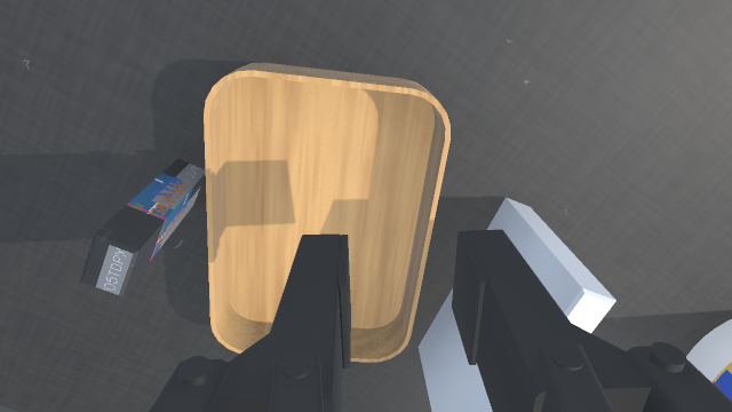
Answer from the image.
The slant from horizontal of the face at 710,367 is 90°.
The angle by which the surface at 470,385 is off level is 90°.
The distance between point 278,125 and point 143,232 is 2.2 in.
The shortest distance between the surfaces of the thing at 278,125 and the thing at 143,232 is 0.2 in.
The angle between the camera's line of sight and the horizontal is 66°.
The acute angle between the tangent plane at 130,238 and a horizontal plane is 90°.
